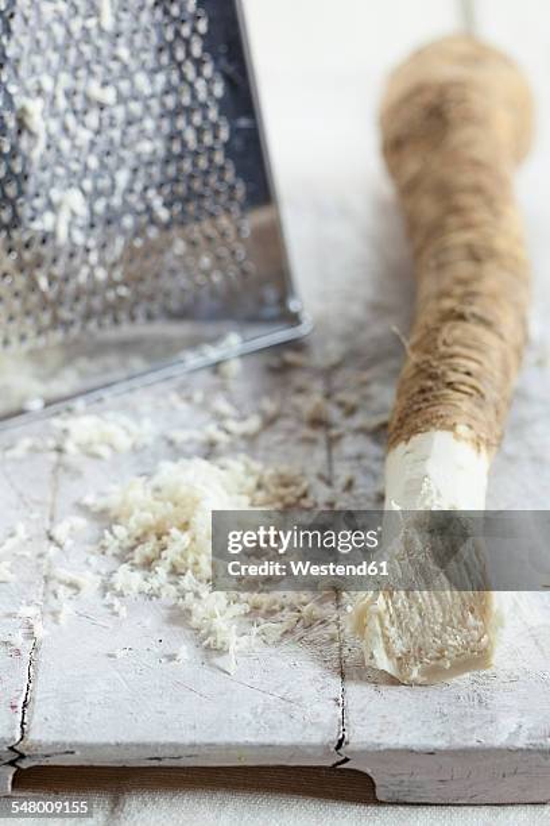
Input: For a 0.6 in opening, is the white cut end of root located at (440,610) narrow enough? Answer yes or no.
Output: No
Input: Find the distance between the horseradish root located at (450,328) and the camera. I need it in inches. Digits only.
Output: 21.2
